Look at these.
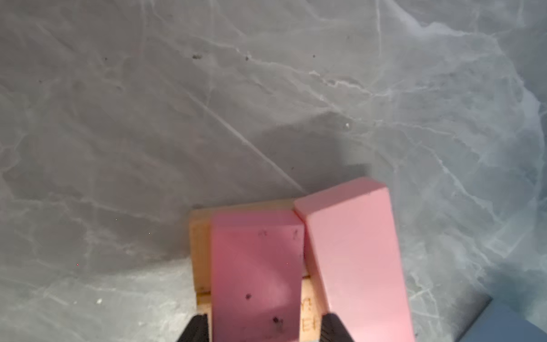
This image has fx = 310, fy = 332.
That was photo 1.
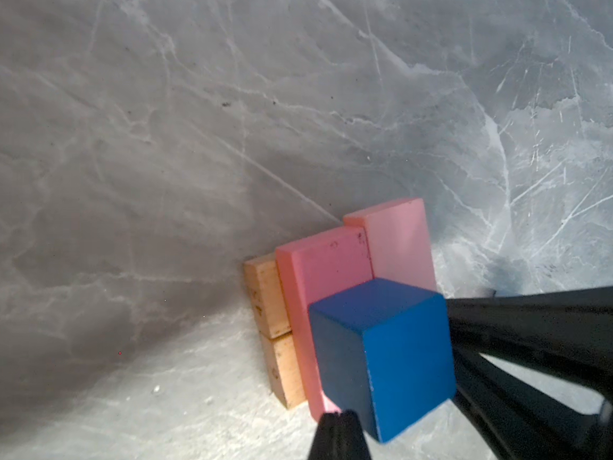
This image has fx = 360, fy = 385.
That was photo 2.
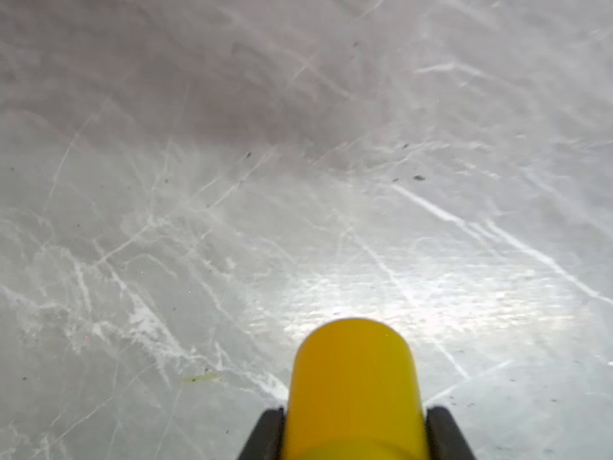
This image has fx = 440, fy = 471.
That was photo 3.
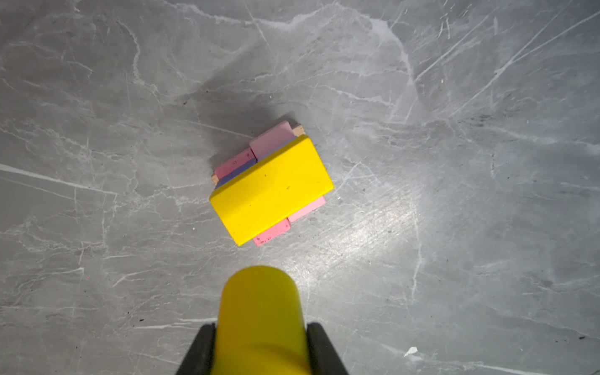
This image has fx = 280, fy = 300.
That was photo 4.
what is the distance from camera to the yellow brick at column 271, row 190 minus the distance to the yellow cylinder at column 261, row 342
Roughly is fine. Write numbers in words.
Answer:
Sixty-nine millimetres
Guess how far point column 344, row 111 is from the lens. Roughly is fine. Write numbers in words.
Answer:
Two hundred nineteen millimetres
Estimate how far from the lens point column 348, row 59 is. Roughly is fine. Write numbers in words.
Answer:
Two hundred ten millimetres
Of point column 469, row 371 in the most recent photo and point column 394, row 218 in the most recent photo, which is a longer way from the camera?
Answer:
Point column 469, row 371 in the most recent photo
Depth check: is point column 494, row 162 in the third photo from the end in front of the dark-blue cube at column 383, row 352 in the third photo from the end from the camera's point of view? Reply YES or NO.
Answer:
NO
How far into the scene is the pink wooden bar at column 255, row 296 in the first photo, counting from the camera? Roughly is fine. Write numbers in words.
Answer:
Ninety-seven millimetres
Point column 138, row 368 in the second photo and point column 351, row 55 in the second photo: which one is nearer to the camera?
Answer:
Point column 138, row 368 in the second photo
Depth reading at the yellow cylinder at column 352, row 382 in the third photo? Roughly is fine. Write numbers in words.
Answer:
Eighty-eight millimetres
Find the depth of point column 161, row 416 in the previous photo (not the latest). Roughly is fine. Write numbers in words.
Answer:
Two hundred three millimetres
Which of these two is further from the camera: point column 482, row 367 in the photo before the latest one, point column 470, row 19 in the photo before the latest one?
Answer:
Point column 482, row 367 in the photo before the latest one
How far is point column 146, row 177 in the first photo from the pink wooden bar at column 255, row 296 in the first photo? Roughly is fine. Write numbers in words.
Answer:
Fifty-five millimetres
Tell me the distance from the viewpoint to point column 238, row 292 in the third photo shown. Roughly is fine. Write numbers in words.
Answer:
One hundred eighty-three millimetres
